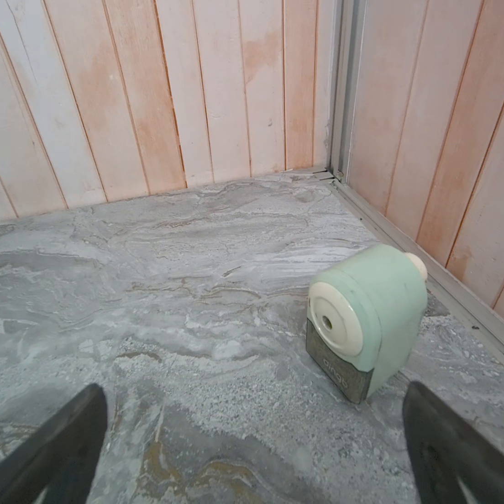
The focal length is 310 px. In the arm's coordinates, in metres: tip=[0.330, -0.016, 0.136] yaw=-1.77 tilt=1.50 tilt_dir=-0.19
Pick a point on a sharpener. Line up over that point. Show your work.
Sharpener: pixel (366, 321)
Going straight down, the gripper lands: below the picture
Error right in the picture ≈ 0.058 m
Error up in the picture ≈ 0.072 m
Picture right, in the arm's axes = (cos(yaw), sin(yaw)) = (cos(-1.77), sin(-1.77)) = (-0.198, -0.980)
Picture up, in the arm's axes = (-sin(yaw), cos(yaw)) = (0.980, -0.198)
Move = error right × picture right + error up × picture up = 0.058 × (-0.198, -0.980) + 0.072 × (0.980, -0.198) = (0.059, -0.071) m
New position = tip + move = (0.330, -0.016) + (0.059, -0.071) = (0.389, -0.087) m
Distance to move = √(0.059² + (-0.071)²) = 0.092 m
Lined up before moving (within 0.02 m)? 0.092 ≥ 0.02, so no
